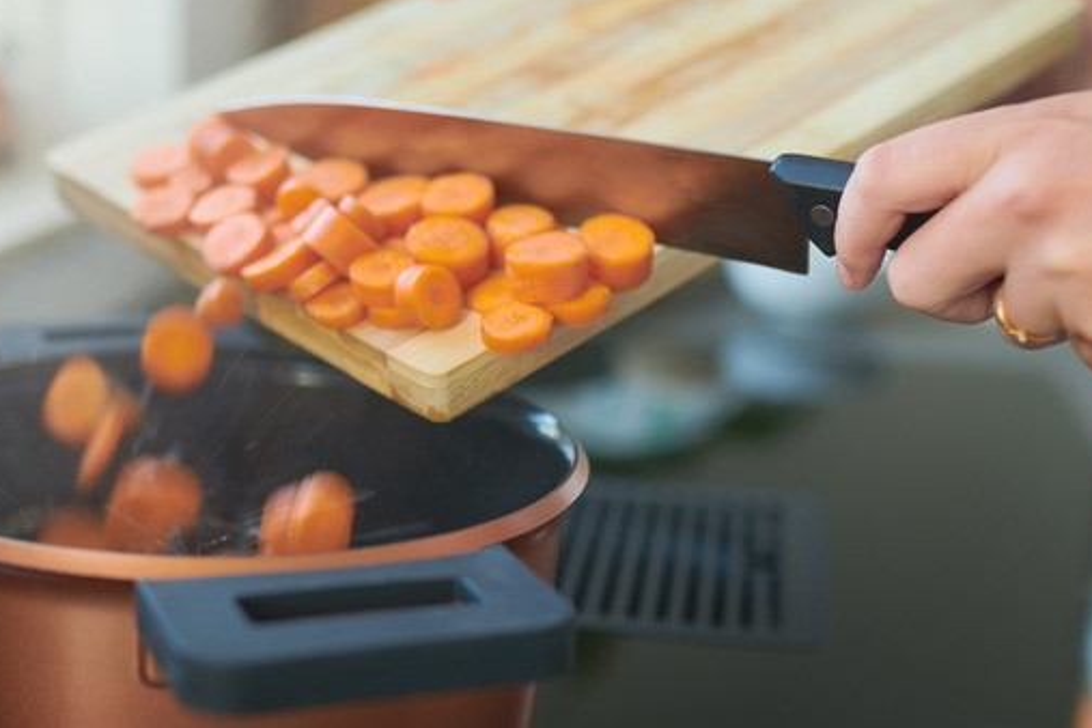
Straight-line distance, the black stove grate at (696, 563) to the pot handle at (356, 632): 40 centimetres.
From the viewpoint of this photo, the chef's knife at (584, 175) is 78 centimetres away.
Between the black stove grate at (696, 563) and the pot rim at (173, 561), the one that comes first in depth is the pot rim.
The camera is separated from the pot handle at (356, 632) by 61 centimetres.
